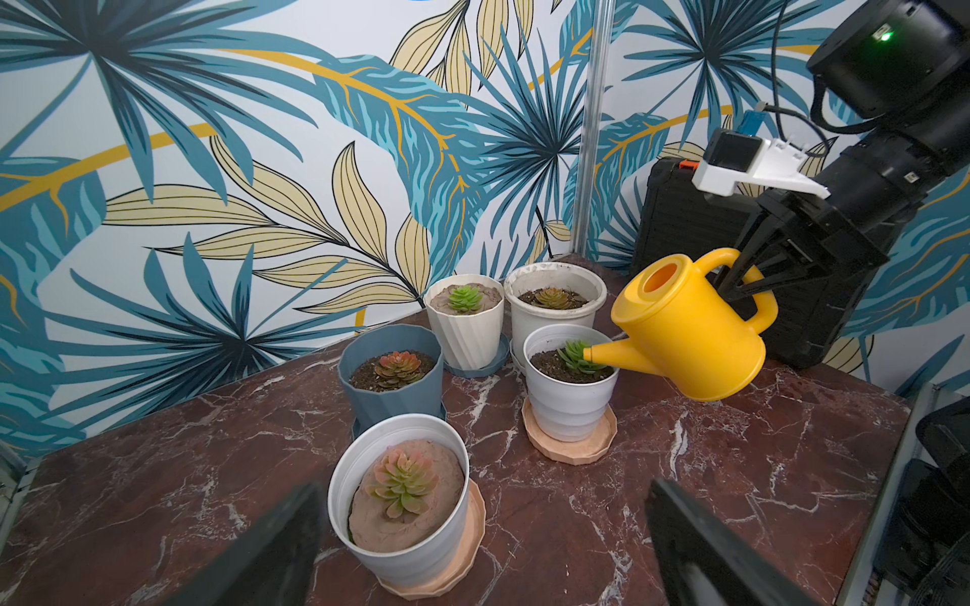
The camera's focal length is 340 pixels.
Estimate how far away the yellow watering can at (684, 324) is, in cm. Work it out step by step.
True span ≈ 12.8 cm
Endpoints: (666, 376), (712, 251)
Span in the image = sqrt((712 - 666)^2 + (376 - 251)^2) = 133 px
Depth = focal length * true span / span in the image = 340 * 12.8 / 133 = 32.7 cm
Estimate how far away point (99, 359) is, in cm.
50.4
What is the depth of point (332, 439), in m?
0.497
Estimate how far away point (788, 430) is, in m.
0.495
